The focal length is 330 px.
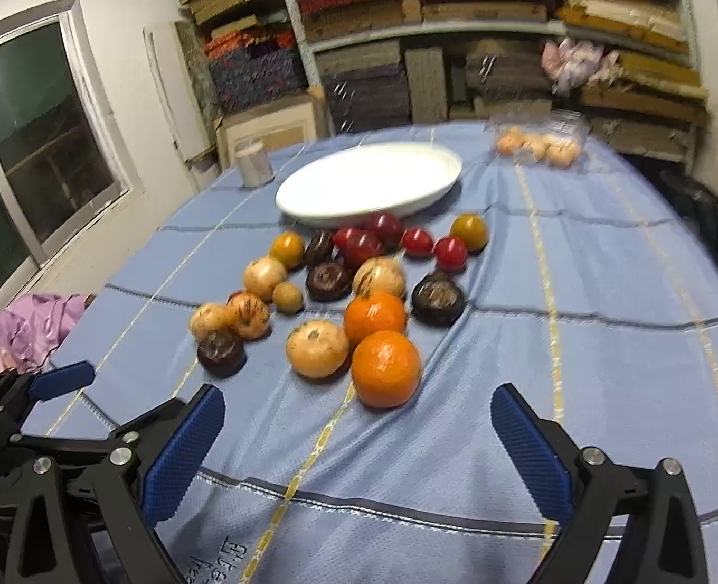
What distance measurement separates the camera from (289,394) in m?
0.230

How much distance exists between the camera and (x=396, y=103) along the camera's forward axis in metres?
1.305

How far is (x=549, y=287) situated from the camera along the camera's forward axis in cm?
25.1

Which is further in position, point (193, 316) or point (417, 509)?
point (193, 316)

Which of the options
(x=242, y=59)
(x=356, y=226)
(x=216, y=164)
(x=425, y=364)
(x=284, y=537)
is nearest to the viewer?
(x=284, y=537)

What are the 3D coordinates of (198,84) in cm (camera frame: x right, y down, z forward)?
(-87.5, -114.3, 135.4)

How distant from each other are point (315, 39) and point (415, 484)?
161.2cm

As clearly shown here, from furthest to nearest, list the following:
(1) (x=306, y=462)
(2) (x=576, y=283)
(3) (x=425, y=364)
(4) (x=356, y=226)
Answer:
1. (4) (x=356, y=226)
2. (2) (x=576, y=283)
3. (3) (x=425, y=364)
4. (1) (x=306, y=462)

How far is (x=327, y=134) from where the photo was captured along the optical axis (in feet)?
4.649

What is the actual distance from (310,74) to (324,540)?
5.408 ft

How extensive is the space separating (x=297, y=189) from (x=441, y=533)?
462mm

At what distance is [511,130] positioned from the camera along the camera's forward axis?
473 millimetres

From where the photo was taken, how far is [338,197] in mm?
466

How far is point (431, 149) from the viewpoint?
46.7 centimetres

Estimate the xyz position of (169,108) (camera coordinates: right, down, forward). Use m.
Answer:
(-0.953, -0.932, 1.244)

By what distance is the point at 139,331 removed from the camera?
1.078 ft

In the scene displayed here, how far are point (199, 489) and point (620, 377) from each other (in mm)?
309

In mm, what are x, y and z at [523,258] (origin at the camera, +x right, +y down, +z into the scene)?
(160, -33, 286)

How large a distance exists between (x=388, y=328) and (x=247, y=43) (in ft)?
6.073

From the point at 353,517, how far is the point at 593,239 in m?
0.343

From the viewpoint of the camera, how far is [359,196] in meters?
0.453

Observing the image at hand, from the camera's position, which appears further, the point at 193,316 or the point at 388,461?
the point at 193,316

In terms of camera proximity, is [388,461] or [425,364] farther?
[425,364]
